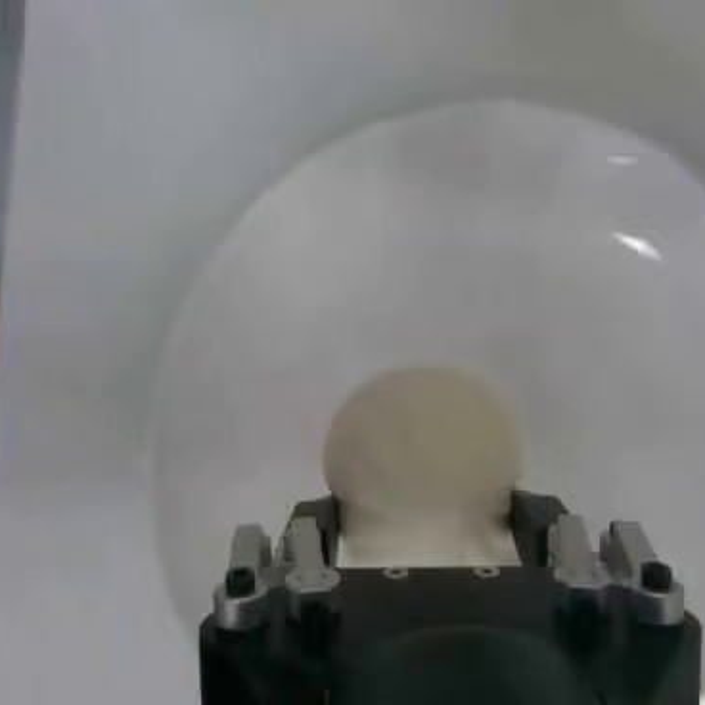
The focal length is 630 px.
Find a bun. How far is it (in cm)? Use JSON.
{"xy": [418, 449], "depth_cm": 23.2}
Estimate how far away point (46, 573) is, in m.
0.277
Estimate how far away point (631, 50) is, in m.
0.310
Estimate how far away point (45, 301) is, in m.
0.275
